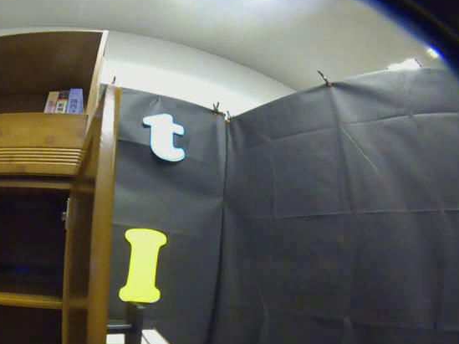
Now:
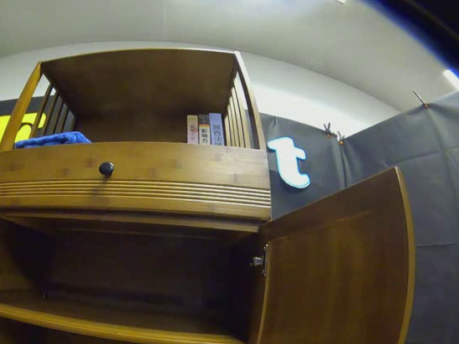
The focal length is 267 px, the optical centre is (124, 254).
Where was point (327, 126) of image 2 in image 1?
[216, 106]
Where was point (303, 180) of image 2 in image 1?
[178, 154]
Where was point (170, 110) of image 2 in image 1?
[41, 89]
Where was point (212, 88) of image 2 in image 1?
[78, 66]
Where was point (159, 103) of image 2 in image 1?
[30, 83]
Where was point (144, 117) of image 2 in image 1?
[16, 97]
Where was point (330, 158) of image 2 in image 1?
[213, 135]
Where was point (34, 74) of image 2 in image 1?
out of view
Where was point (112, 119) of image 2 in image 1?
out of view
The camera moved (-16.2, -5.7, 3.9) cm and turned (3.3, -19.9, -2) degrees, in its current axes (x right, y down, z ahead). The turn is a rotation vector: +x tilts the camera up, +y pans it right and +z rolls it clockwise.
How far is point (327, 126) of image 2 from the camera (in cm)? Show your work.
In image 1: (216, 106)
Lens distortion: too large to triangulate
Depth ≈ 96.6 cm
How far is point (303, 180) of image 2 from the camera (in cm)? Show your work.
In image 1: (178, 154)
Lens distortion: too large to triangulate
Depth ≈ 92.6 cm
